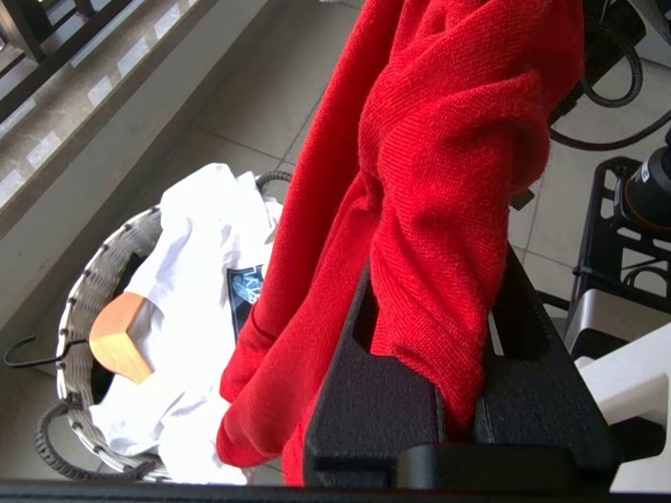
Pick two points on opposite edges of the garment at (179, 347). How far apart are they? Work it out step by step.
Actual size ≈ 39.1 cm
Opposite edges: (164, 465), (204, 167)
Size in pixels = sqrt((204 - 164)^2 + (465 - 167)^2) = 301 px
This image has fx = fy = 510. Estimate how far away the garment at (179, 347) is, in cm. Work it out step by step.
Distance from the camera = focal length * actual size / size in pixels = 510 * 39.1 / 301 = 66.2 cm
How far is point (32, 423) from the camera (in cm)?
87.1
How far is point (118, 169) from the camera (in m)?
1.022
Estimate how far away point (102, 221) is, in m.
1.026
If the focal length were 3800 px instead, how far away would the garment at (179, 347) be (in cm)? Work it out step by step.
Distance from the camera = focal length * actual size / size in pixels = 3800 * 39.1 / 301 = 493.6 cm
